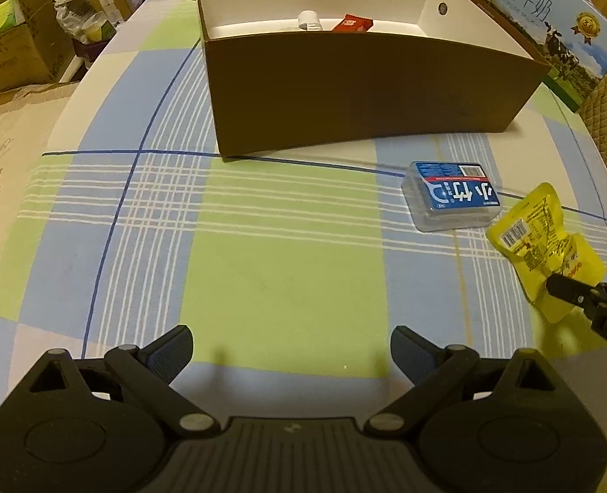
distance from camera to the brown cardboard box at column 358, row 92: 23cm.
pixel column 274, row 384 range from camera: 20cm.
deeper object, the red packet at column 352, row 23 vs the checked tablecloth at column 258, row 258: The red packet.
